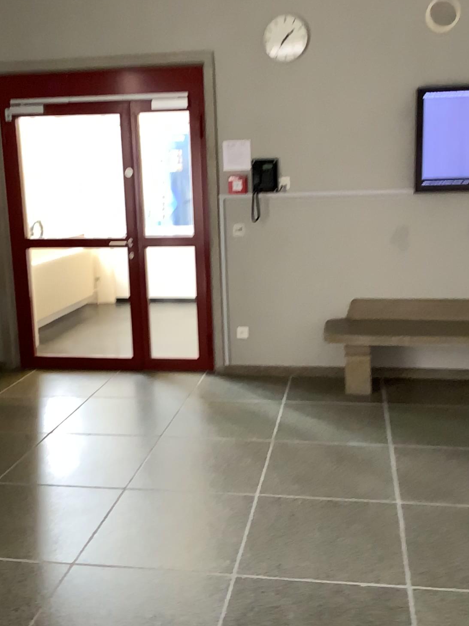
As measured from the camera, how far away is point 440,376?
4969mm

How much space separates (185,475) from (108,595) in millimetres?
1037

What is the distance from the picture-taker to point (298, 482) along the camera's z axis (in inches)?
141

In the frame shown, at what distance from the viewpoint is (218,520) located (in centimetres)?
323

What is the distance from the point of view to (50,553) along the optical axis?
302 cm

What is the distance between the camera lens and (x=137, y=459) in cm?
392

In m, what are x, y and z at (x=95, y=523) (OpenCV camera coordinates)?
(-0.64, 0.97, 3.24)

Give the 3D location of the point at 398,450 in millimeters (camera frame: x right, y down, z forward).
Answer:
(930, 775, 3936)

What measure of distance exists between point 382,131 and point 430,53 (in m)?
0.64

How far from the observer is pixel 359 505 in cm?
333

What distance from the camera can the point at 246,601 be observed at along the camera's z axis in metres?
2.64

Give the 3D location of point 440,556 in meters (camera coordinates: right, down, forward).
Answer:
(0.85, 1.00, 2.88)

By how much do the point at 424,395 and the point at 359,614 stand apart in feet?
7.99

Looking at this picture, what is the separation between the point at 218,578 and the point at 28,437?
6.37 feet

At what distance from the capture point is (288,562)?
2.88 metres

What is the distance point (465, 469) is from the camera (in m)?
3.66
